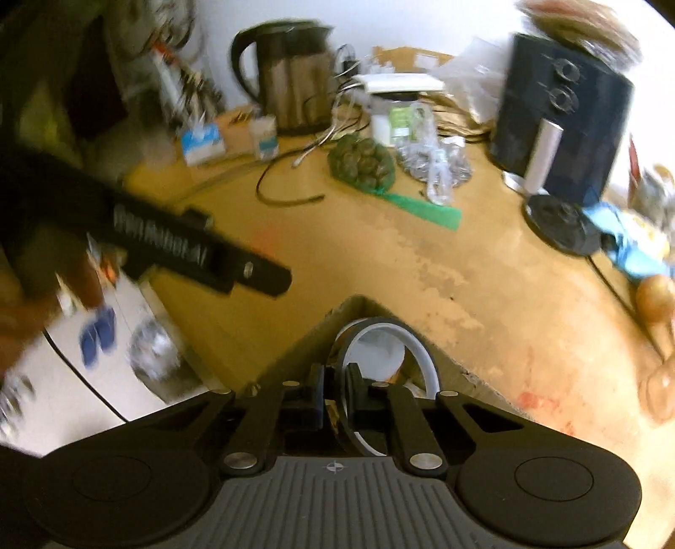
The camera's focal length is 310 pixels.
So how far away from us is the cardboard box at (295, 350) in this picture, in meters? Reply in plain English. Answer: The range from the camera to the cardboard box at (295, 350) is 0.23 meters.
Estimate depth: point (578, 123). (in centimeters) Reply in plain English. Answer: Measured from the camera, point (578, 123) is 34 centimeters away.
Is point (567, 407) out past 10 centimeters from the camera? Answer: Yes
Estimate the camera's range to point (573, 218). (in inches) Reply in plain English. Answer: Point (573, 218) appears at a camera distance of 15 inches.
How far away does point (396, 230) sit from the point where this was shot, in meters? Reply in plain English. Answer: From the viewpoint of this photo, point (396, 230) is 0.41 meters away.
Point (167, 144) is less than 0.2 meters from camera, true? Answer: No
